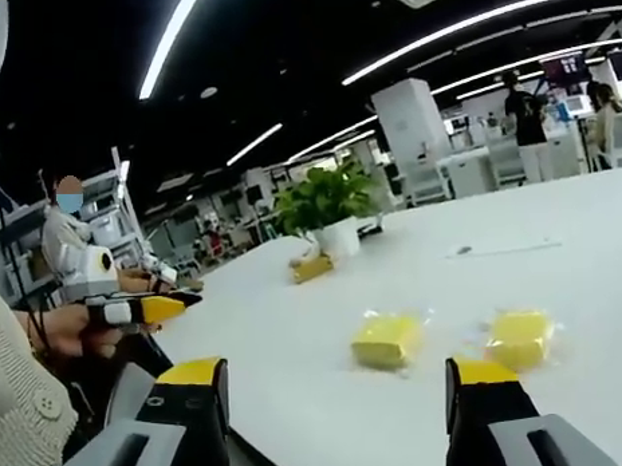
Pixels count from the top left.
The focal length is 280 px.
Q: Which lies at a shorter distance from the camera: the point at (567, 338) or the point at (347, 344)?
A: the point at (567, 338)
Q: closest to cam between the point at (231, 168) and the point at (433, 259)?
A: the point at (433, 259)
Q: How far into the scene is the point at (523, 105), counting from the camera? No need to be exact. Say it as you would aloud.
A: one hundred ninety-three centimetres
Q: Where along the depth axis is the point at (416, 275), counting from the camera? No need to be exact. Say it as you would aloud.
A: sixty-one centimetres
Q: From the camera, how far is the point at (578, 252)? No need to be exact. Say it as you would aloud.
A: thirty-five centimetres
